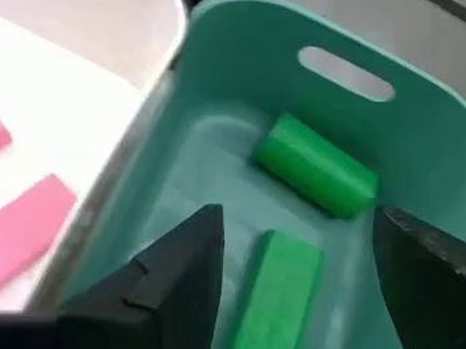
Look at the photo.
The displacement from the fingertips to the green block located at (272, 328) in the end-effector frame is 3 mm to the left, 89 mm down and 60 mm forward.
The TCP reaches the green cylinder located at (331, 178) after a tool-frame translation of 28 mm to the right, 35 mm down and 105 mm forward.
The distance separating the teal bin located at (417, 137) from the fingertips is 123 mm.
